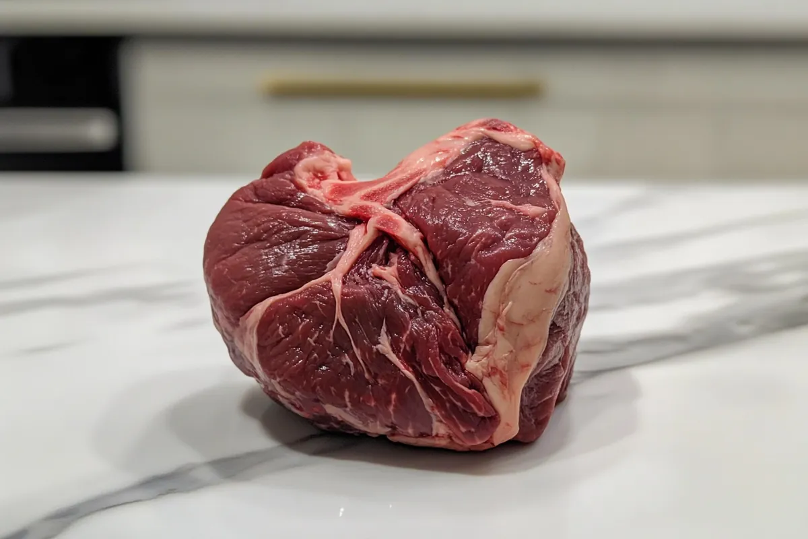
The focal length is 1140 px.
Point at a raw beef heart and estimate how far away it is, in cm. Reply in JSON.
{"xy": [407, 288], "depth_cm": 45.8}
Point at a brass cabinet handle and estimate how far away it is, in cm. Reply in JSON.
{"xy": [403, 88], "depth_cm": 90.7}
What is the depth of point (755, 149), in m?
0.940
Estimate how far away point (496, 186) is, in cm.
47.0
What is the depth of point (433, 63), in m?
0.910
